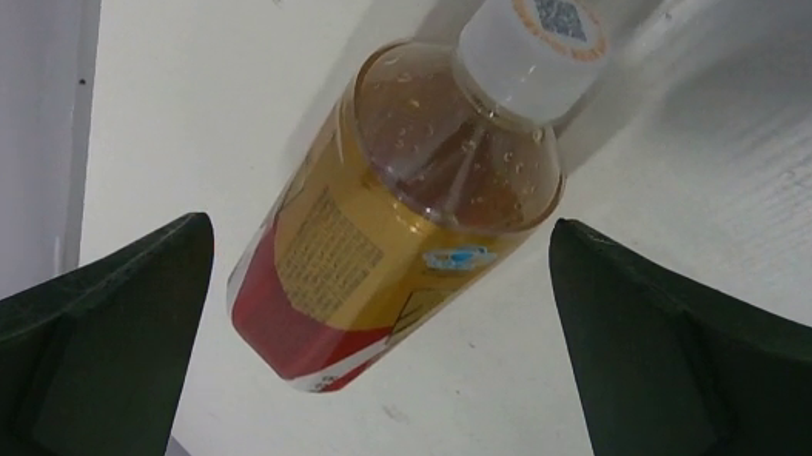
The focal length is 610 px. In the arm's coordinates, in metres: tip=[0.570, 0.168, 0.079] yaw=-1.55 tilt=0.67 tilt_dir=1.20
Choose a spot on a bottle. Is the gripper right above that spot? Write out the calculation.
Bottle: pixel (430, 173)
Where the gripper would land: (379, 228)
Error right in the picture: about 0.008 m
Error up in the picture: about 0.016 m
Picture right, in the arm's axes = (cos(yaw), sin(yaw)) = (cos(-1.55), sin(-1.55)) = (0.021, -1.000)
Picture up, in the arm's axes = (-sin(yaw), cos(yaw)) = (1.000, 0.021)
Move = error right * picture right + error up * picture up = 0.008 * (0.021, -1.000) + 0.016 * (1.000, 0.021) = (0.016, -0.008) m
Goal = tip + move = (0.570, 0.168) + (0.016, -0.008) = (0.586, 0.160) m
Distance to move = sqrt(0.016^2 + (-0.008)^2) = 0.018 m
Lined up (within 0.02 m)? 0.018 < 0.02, so yes
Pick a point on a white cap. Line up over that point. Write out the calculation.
White cap: pixel (533, 46)
Where the gripper would land: (379, 228)
Error right in the picture: about 0.024 m
Error up in the picture: about 0.049 m
Picture right, in the arm's axes = (cos(yaw), sin(yaw)) = (cos(-1.55), sin(-1.55)) = (0.021, -1.000)
Picture up, in the arm's axes = (-sin(yaw), cos(yaw)) = (1.000, 0.021)
Move = error right * picture right + error up * picture up = 0.024 * (0.021, -1.000) + 0.049 * (1.000, 0.021) = (0.050, -0.023) m
Goal = tip + move = (0.570, 0.168) + (0.050, -0.023) = (0.620, 0.145) m
Distance to move = sqrt(0.050^2 + (-0.023)^2) = 0.055 m
Lined up to begin with (within 0.02 m)? 0.055 >= 0.02, so no
